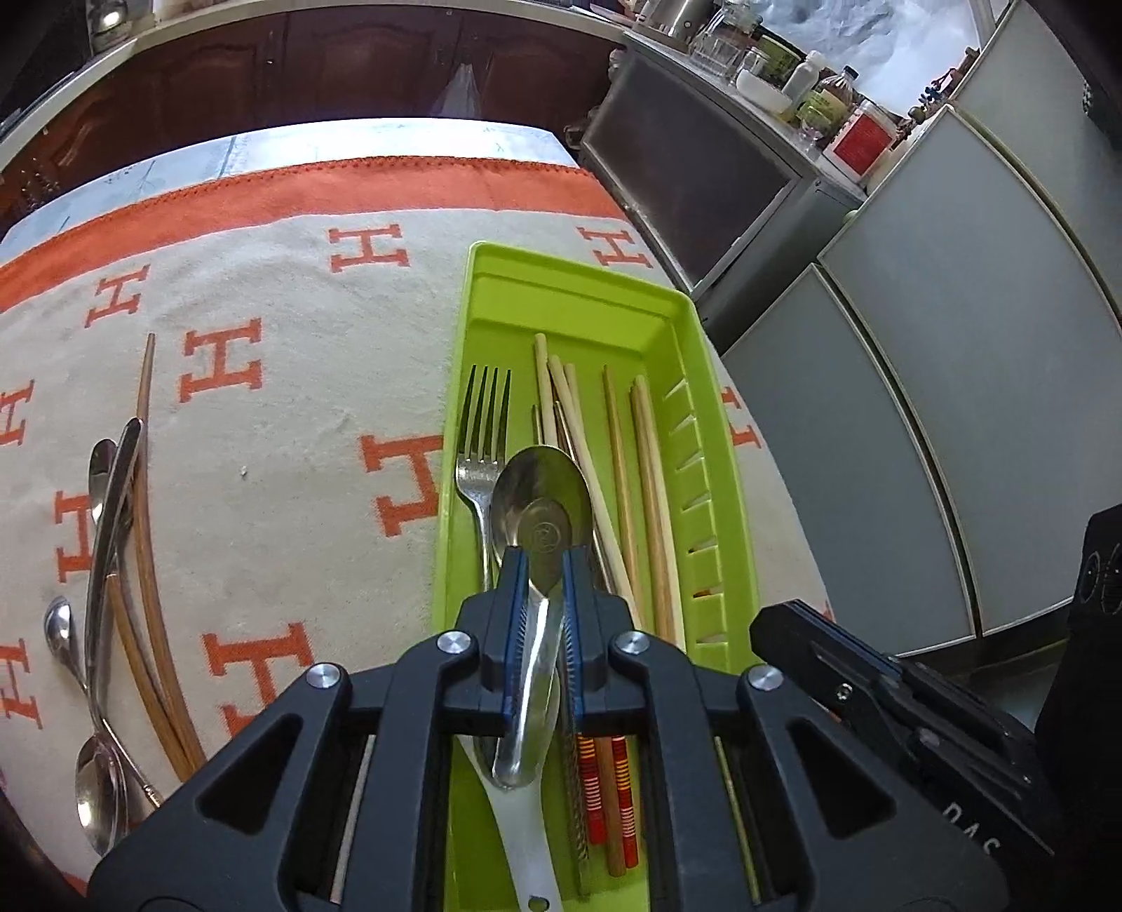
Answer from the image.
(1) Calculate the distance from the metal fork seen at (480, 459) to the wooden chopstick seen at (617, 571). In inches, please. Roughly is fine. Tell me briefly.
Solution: 3 inches or so.
